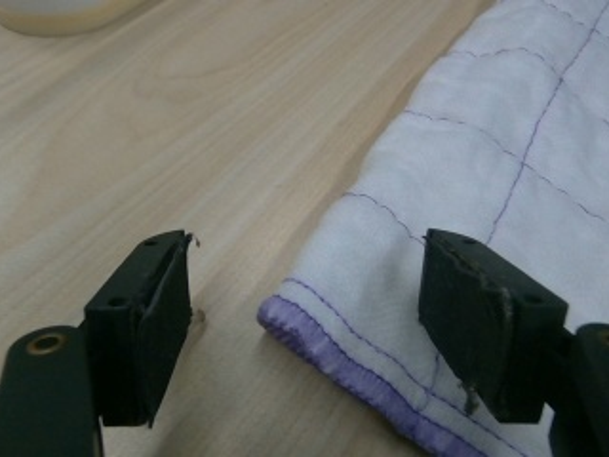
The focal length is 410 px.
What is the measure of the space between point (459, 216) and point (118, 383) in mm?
94

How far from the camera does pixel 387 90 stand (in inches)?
6.50

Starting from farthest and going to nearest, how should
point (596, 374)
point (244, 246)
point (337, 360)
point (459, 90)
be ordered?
point (459, 90) > point (244, 246) > point (337, 360) > point (596, 374)

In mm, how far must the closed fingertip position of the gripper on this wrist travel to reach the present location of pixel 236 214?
29

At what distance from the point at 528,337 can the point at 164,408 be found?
7.9 cm

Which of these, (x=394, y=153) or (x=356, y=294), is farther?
(x=394, y=153)

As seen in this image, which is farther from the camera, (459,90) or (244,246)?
(459,90)

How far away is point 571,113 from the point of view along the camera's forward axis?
15.3cm

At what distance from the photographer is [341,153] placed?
146 millimetres

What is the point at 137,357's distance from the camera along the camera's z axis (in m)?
0.064

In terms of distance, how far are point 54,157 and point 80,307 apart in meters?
0.057

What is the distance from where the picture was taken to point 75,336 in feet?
0.199

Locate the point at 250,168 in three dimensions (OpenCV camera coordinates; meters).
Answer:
(-0.018, -0.020, 0.138)

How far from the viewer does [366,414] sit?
0.102m

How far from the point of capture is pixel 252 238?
0.407 ft

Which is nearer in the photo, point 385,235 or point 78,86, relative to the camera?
point 385,235

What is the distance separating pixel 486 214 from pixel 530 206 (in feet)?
0.054

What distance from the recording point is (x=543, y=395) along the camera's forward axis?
0.228 feet

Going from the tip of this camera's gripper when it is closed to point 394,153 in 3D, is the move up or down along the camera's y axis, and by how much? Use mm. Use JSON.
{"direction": "up", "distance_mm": 31}

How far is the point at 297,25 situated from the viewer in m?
0.183

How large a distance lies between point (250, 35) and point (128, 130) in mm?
71

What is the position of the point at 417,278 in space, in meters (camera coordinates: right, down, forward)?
(0.026, 0.012, 0.099)

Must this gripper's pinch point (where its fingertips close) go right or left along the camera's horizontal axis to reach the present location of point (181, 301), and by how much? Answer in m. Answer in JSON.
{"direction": "left", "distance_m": 0.027}

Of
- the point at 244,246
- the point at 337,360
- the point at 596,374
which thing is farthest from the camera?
the point at 244,246

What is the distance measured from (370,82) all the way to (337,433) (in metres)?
0.128

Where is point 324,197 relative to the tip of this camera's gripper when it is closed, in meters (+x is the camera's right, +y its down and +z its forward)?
(0.005, -0.018, 0.021)

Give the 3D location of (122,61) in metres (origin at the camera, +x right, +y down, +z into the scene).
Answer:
(-0.073, -0.067, 0.160)
